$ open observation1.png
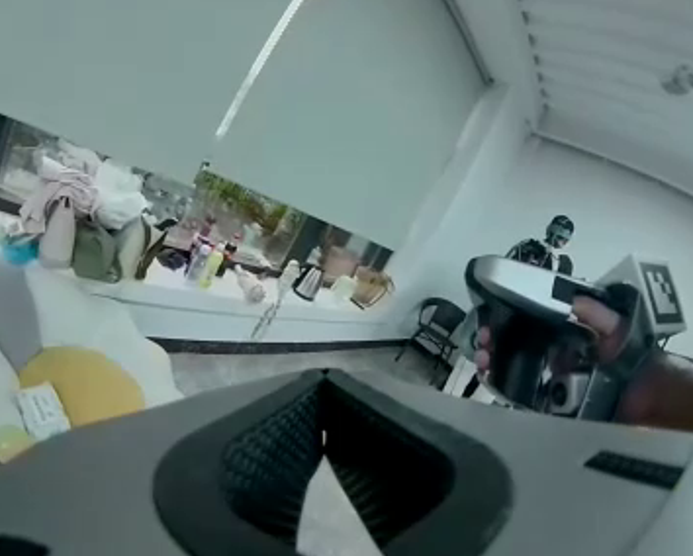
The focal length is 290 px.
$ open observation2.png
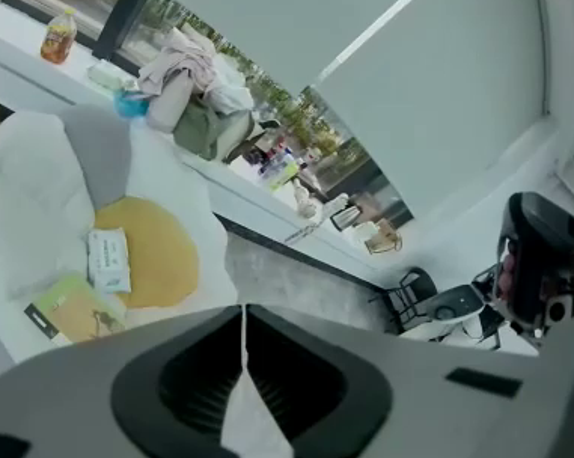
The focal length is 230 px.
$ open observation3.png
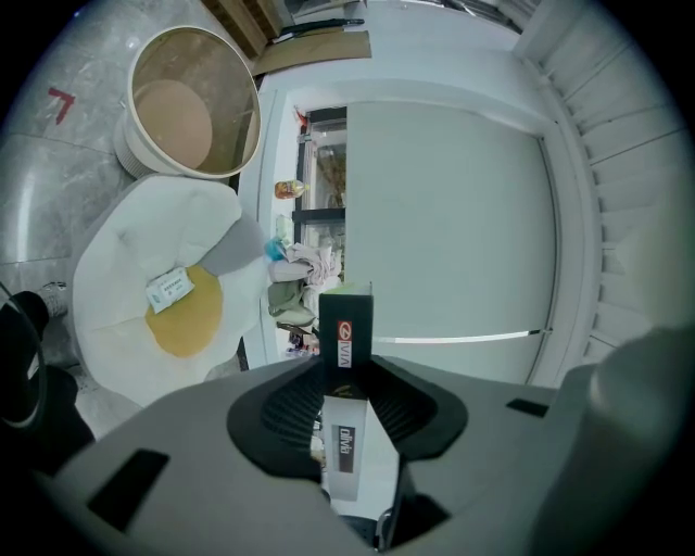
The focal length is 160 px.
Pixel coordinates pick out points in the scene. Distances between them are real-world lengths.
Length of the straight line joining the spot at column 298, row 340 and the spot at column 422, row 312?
They're about 90.4 centimetres apart.
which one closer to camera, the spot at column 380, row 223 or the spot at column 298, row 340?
Should be the spot at column 380, row 223.
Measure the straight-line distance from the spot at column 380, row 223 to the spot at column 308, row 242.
Looks like 57.9 centimetres.
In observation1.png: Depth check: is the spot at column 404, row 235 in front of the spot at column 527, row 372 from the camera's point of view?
no
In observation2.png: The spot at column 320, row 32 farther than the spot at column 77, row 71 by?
It's 26.0 centimetres deeper.
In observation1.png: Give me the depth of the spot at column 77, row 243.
Looks like 80.0 centimetres.
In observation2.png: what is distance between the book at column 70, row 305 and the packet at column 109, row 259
23.7 centimetres or so.
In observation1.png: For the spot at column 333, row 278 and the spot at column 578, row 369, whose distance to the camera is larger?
That's the spot at column 333, row 278.
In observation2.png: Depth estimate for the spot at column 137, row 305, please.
The camera is 54.1 centimetres from the spot at column 137, row 305.
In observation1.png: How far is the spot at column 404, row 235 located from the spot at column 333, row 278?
Straight line: 69.2 centimetres.
